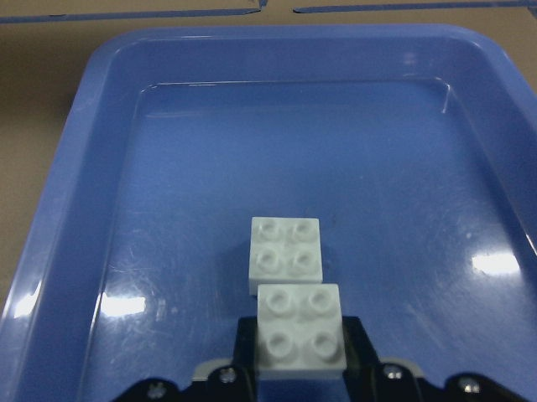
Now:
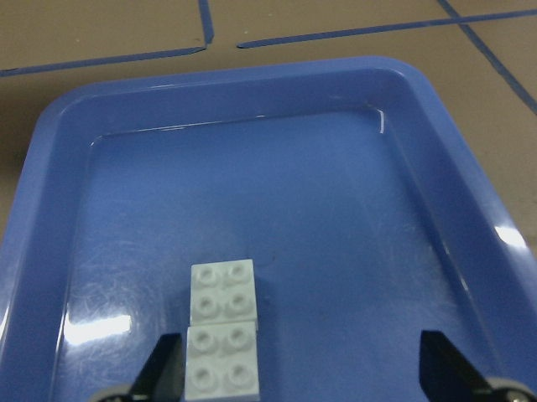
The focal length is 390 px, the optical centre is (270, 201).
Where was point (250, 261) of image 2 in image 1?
[316, 220]
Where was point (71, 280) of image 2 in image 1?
[116, 225]
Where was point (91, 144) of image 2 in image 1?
[142, 91]
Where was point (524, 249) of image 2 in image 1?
out of view
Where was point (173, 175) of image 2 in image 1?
[226, 130]
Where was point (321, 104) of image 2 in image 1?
[385, 72]
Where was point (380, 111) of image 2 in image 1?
[447, 85]
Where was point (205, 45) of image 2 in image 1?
[260, 7]
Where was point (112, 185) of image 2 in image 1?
[161, 134]
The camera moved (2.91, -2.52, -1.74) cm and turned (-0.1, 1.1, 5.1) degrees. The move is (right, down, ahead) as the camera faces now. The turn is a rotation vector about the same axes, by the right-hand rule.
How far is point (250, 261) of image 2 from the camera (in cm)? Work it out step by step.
In image 1: (316, 220)
Lens distortion: small
Corrected for the turn = (316, 220) rotated by (0.1, -1.1, -5.1) degrees = (310, 215)
Parallax in x = 310 − 250 = 60 px
Pixels from centre = 310 − 270 = 40 px
Depth = (focal length × move right − pixels from centre × move ahead) / parallax = (390 × 2.91 − 40 × (-1.74)) / 60 = (1134.9 − (-69.6)) / 60 = 1204.5 / 60 = 20.1 cm
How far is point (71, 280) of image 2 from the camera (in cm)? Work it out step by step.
In image 1: (116, 225)
Lens distortion: small
Corrected for the turn = (116, 225) rotated by (0.1, -1.1, -5.1) degrees = (110, 239)
Parallax in y = 239 − 280 = -41 px
Pixels from centre = 239 − 201 = 38 px
Depth = (focal length × move down − pixels from centre × move ahead) / parallax = (390 × (-2.52) − 38 × (-1.74)) / (-41) = (-982.8 − (-66.12)) / (-41) = -916.68 / (-41) = 22.4 cm
